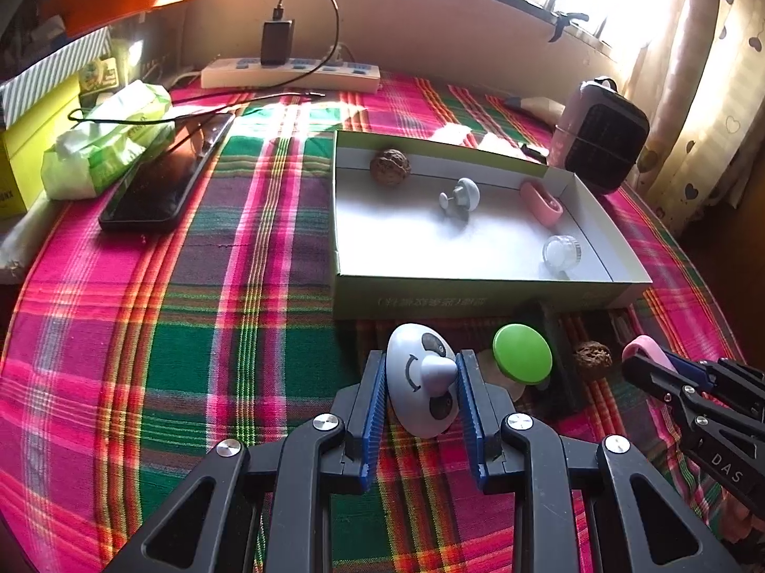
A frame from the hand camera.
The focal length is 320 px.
direction to move the walnut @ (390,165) to reach the pink clip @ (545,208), left or right: right
Moving the box @ (408,258) over to the pink clip requires a horizontal shift in the frame to the right.
Considering only the image's vertical axis, the way the walnut lies from the box @ (408,258) is up.
